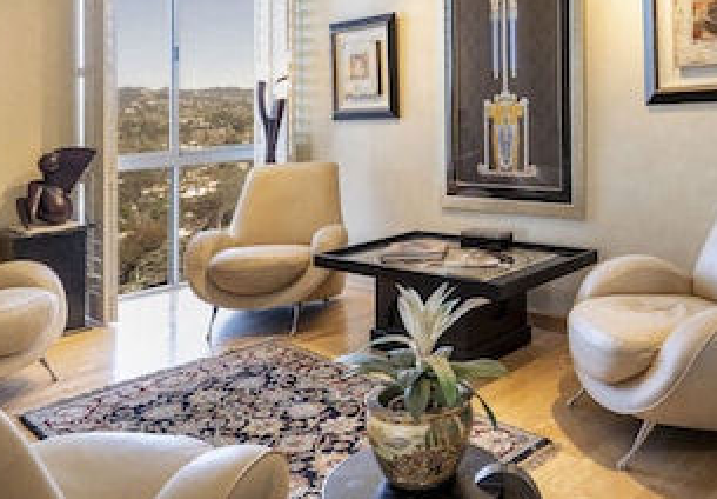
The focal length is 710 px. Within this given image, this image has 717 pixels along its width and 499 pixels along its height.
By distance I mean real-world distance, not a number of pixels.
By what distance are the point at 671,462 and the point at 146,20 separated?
486cm

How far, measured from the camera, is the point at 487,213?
4.54m

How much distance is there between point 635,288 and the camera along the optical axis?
3.14 metres

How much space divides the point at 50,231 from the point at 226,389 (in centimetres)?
192

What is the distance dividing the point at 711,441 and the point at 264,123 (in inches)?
161

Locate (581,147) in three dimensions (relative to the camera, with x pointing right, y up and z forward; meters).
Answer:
(1.29, 0.59, 3.94)

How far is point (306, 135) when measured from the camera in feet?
19.4

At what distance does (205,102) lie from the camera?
5.92 m

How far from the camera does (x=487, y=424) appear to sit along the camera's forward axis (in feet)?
9.58

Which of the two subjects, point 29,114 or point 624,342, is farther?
point 29,114

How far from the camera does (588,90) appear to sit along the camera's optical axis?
3.90 m

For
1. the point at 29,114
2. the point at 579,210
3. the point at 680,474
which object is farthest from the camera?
the point at 29,114

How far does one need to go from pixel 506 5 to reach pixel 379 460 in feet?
11.5

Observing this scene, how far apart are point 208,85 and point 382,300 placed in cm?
280

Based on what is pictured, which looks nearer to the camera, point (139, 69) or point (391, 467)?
point (391, 467)

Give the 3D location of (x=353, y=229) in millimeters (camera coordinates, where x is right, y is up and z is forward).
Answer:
(-16, 170, 5631)

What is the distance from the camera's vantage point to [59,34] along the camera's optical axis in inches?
198

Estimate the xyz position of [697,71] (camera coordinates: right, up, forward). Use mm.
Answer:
(1719, 899, 3406)

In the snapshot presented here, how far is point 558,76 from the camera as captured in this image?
3996mm

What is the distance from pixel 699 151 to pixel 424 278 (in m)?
1.54

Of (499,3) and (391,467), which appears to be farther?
(499,3)

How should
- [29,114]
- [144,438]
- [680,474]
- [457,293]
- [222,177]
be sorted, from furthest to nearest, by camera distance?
[222,177]
[29,114]
[457,293]
[680,474]
[144,438]

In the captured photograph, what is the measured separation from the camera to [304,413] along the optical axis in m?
3.15
